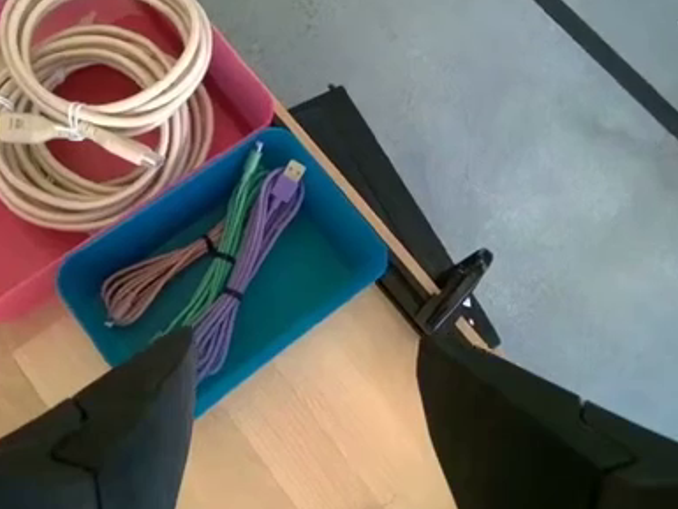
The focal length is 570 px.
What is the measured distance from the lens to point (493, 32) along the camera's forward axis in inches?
62.86

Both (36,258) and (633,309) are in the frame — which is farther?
(633,309)

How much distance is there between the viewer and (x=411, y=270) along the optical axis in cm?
44.0

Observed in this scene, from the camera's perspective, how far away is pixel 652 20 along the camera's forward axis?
1730 mm

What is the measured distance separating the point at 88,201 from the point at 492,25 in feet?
4.87

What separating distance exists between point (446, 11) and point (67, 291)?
1.49 m

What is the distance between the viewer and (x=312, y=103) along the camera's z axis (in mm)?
872

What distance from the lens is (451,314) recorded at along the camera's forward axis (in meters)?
0.42

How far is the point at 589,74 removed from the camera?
1.62 m

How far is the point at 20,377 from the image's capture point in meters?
0.37

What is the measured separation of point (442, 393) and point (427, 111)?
1447 millimetres

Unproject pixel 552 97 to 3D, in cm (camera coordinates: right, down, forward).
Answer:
(54.7, -40.9, 157.7)

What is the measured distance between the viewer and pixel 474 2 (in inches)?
63.48

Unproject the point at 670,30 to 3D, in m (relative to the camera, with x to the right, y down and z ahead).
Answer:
(0.915, -0.626, 1.731)

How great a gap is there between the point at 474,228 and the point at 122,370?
54.55 inches

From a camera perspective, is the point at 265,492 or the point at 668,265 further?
the point at 668,265

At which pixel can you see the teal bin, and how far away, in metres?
[226, 275], 0.398 metres

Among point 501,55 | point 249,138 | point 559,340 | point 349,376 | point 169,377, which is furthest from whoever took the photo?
point 501,55
